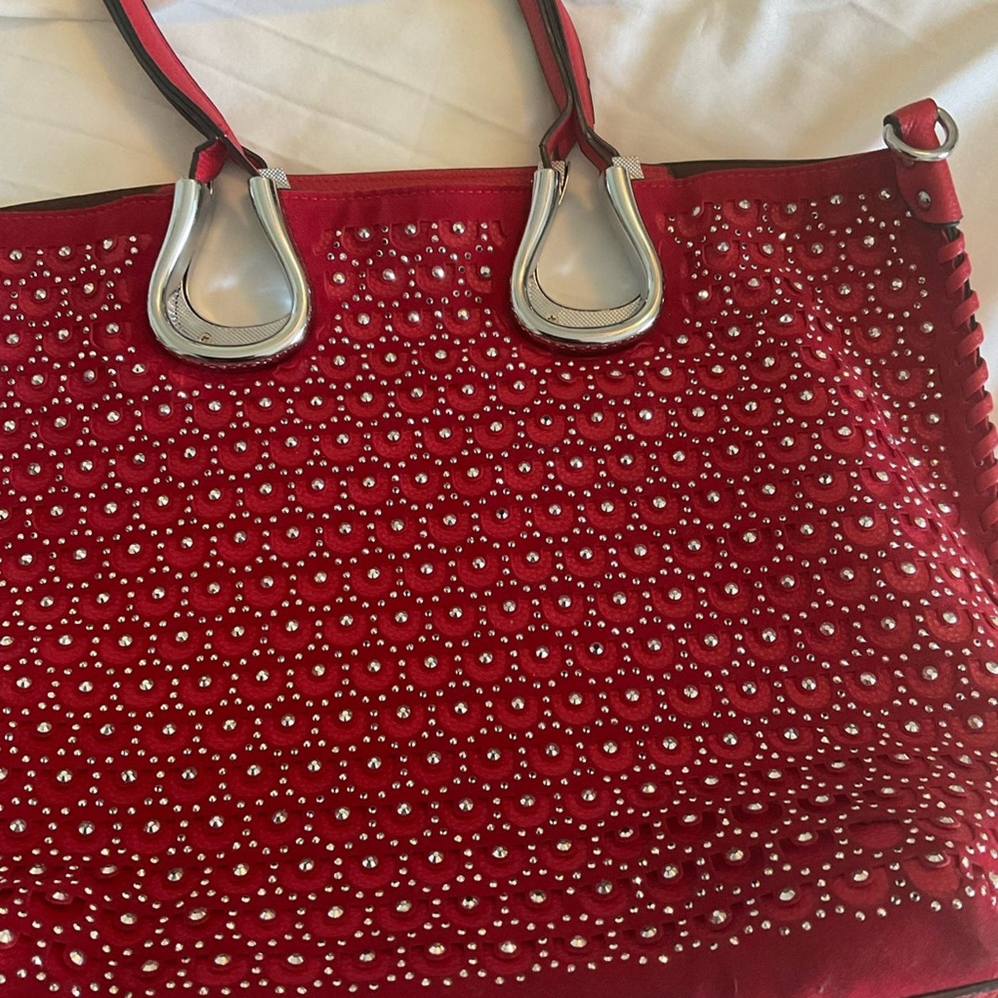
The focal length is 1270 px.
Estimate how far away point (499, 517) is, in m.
0.43
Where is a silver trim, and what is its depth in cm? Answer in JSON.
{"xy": [177, 302], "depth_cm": 44.7}
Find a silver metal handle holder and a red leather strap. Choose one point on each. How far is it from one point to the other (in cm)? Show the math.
Silver metal handle holder: pixel (585, 320), depth ≈ 44.2 cm
Red leather strap: pixel (922, 174), depth ≈ 44.0 cm
Offset across the image ≈ 12.7 cm
Depth offset = 44.2 − 44.0 = 0.2 cm
Total distance = √(offset across the image² + depth offset²) = √(12.7² + 0.2²) = 12.7 cm
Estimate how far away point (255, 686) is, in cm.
41.0
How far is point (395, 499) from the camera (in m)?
0.43
